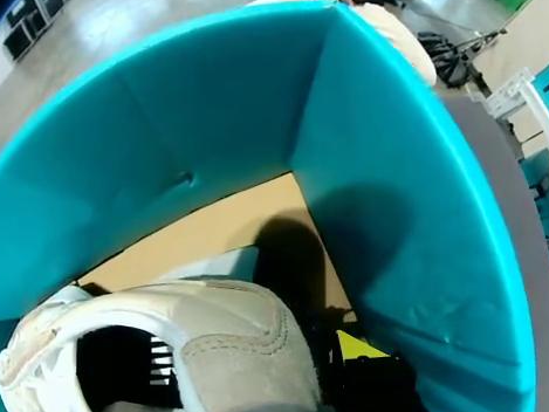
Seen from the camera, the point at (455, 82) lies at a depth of 127 centimeters.
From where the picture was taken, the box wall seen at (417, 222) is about 7 centimeters away.
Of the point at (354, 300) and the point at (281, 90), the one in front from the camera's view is the point at (281, 90).
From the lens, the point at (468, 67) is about 135 centimeters away.
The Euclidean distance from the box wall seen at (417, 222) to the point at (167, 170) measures 11 centimeters.
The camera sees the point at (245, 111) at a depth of 10 centimeters.
